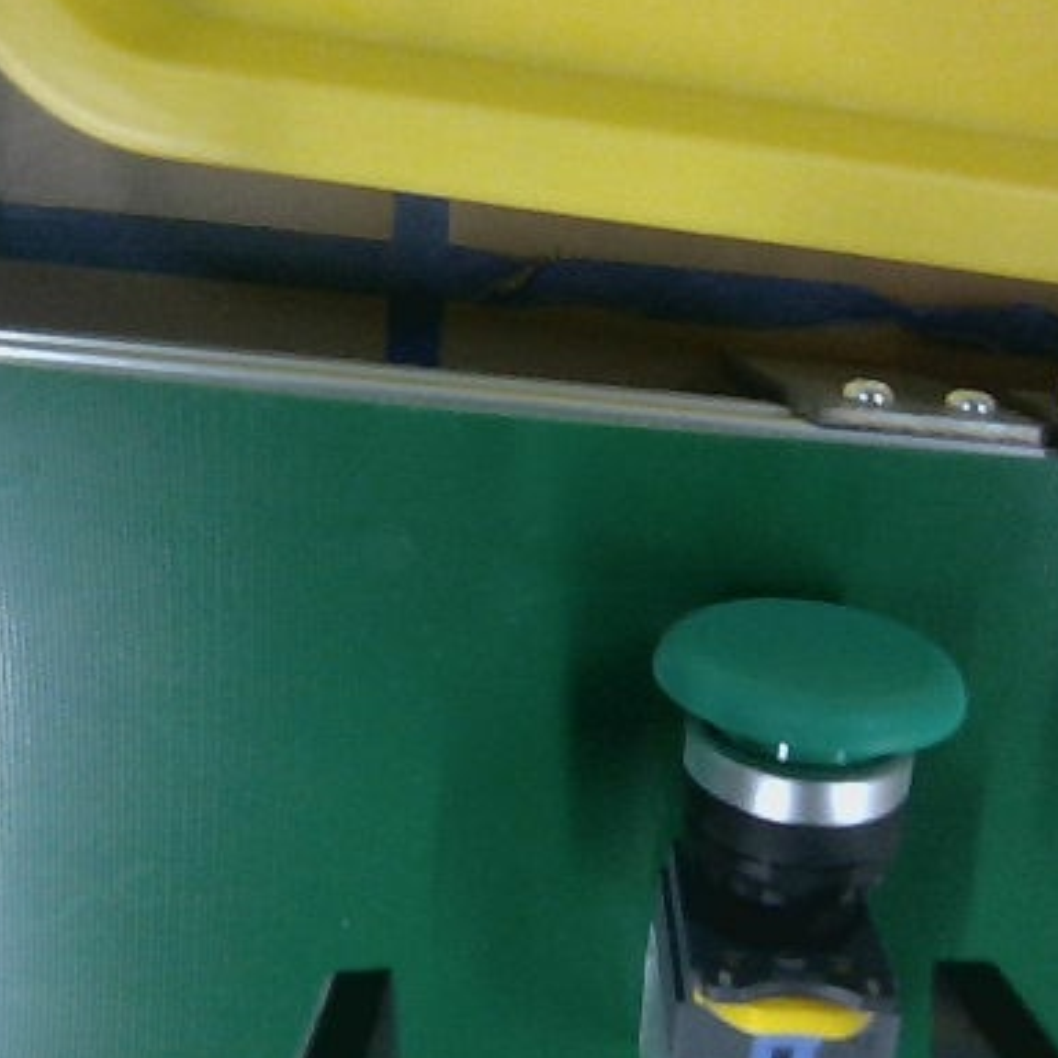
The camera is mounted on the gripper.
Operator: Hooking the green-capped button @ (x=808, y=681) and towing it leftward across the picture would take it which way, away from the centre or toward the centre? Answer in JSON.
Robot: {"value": "toward the centre"}
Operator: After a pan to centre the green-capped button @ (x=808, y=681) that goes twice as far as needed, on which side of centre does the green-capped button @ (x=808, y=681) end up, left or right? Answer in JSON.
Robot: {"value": "left"}
